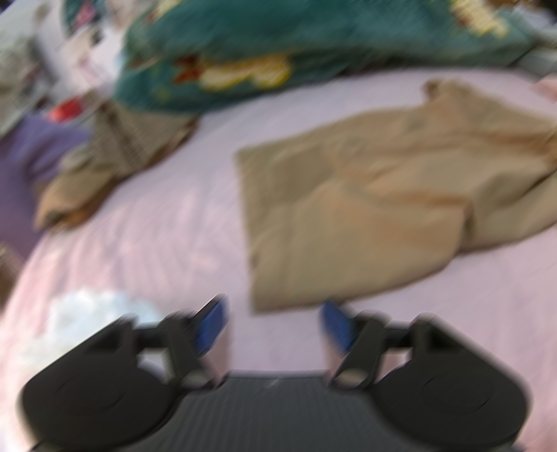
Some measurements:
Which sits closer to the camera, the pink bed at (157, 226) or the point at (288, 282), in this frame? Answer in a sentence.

Between the point at (288, 282) and the pink bed at (157, 226), the nearer to the camera turns out to be the point at (288, 282).

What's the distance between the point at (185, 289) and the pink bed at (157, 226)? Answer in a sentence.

The vector from the point at (185, 289) to the pink bed at (157, 226) has a length of 124 millimetres.

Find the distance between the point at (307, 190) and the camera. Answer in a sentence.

In camera coordinates, the point at (307, 190) has a depth of 267 millimetres.

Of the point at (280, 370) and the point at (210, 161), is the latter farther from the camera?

Yes.

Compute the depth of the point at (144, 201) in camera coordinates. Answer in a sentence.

The point at (144, 201) appears at a camera distance of 365 millimetres.

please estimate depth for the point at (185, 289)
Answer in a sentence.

Relative to the camera, the point at (185, 289) sits at a depth of 227 millimetres.

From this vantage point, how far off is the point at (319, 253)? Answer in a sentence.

The scene depth at the point at (319, 253) is 205 millimetres.

